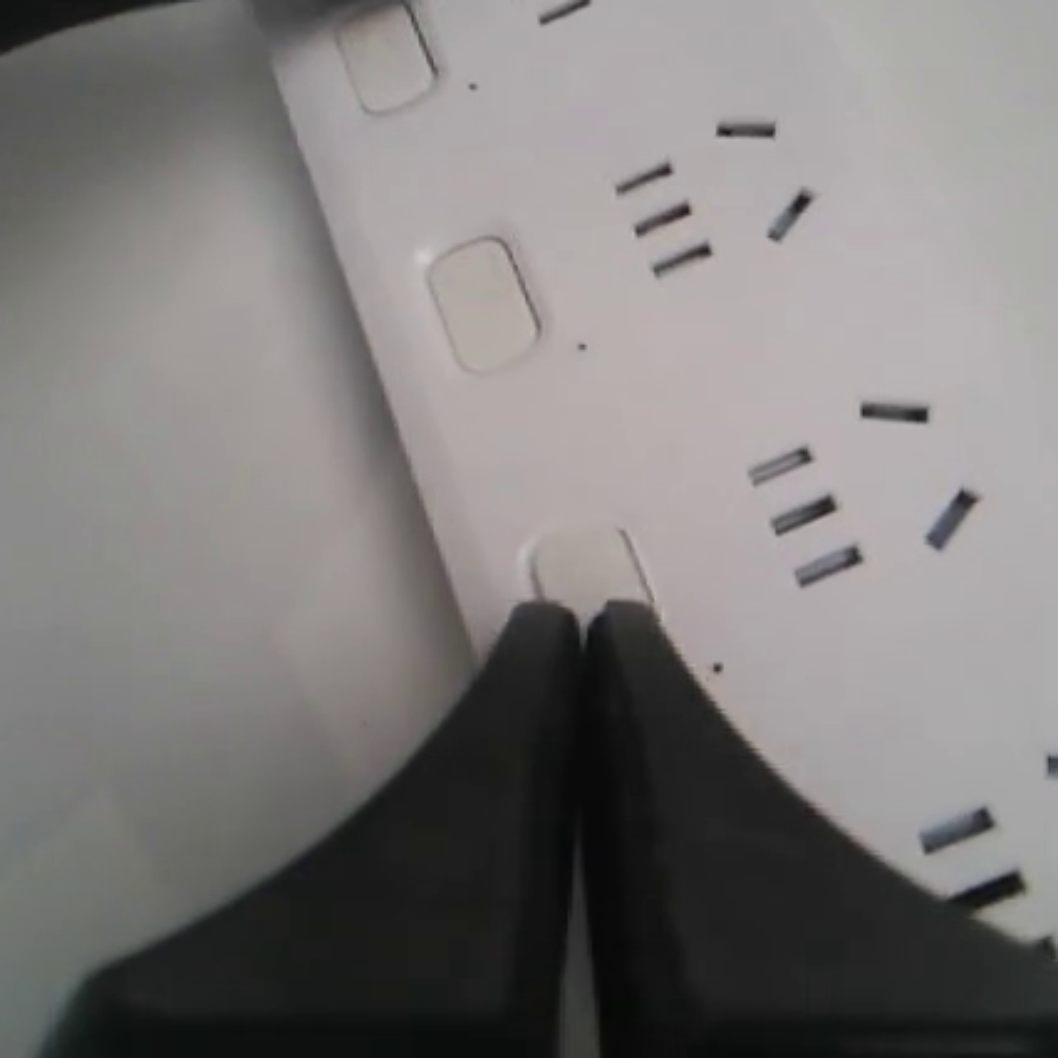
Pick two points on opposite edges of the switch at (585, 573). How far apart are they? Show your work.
Real span ≈ 1.2 cm
Edges: (534, 589), (634, 559)
Apparent span = √((634 − 534)² + (589 − 559)²) = 104 px
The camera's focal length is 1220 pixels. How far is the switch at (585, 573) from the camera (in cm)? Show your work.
Depth = focal length × real span ÷ apparent span = 1220 × 1.2 ÷ 104 = 14.1 cm
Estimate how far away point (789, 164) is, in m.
0.155
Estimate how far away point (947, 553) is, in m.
0.135
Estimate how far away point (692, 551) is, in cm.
14.1
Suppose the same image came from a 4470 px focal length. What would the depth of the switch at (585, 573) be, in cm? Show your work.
Depth = focal length × real span ÷ apparent span = 4470 × 1.2 ÷ 104 = 51.6 cm
